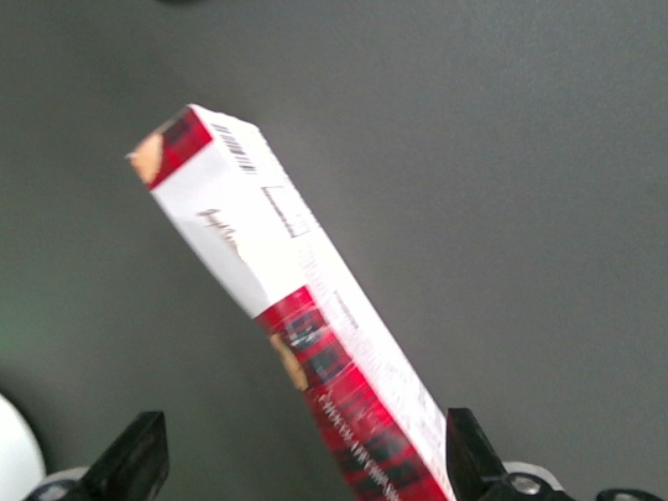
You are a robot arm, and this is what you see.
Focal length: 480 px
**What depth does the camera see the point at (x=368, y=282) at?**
I'd estimate 0.297 m.

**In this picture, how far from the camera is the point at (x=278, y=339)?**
About 0.202 m from the camera.

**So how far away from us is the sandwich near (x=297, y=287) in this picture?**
There isn't a sandwich in this view.

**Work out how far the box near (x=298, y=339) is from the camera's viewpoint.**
I'd say 0.199 m.

